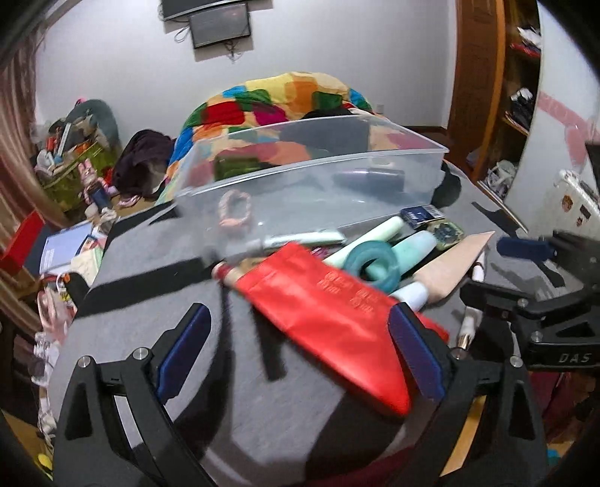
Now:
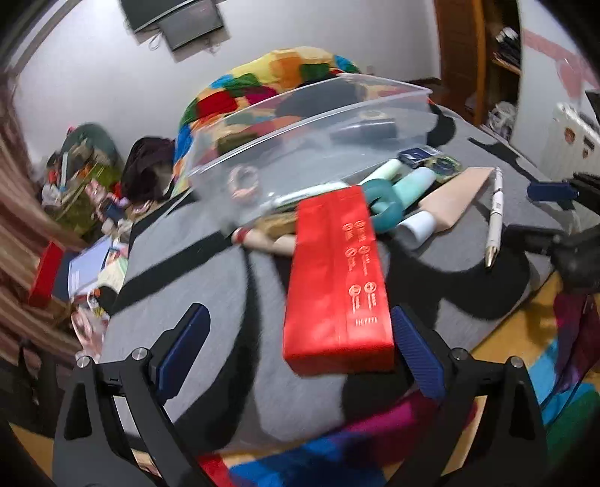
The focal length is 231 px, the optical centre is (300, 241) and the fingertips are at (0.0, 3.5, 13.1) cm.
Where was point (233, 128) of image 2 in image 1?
[235, 143]
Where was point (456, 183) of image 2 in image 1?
[455, 252]
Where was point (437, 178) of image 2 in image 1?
[437, 245]
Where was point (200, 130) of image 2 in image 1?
[201, 141]
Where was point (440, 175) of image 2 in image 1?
[441, 242]
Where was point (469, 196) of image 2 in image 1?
[465, 266]
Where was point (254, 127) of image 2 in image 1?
[255, 148]
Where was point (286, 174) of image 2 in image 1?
[281, 210]
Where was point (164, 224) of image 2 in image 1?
[144, 234]
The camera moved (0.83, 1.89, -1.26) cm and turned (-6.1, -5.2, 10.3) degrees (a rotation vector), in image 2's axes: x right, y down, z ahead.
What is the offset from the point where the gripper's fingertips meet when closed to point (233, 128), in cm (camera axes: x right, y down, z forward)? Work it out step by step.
In image 1: (235, 143)
Lens distortion: too large to triangulate
Depth ~ 28.5 cm
Right of the camera ~ -9.3 cm
Down from the camera ~ -15.9 cm
Offset = (right, down, depth) - fingertips = (-9.3, -15.9, 28.5) - (0.0, 3.5, 13.1) = (-9.3, -19.4, 15.4) cm
Between the fingers? no
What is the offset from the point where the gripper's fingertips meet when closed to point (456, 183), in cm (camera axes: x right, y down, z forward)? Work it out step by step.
In image 1: (455, 252)
Lens distortion: too large to triangulate
Depth ~ 16.4 cm
Right of the camera ~ 13.7 cm
Down from the camera ~ -5.1 cm
Offset = (right, down, depth) - fingertips = (13.7, -5.1, 16.4) - (0.0, 3.5, 13.1) = (13.7, -8.6, 3.3) cm
Between the fingers? no
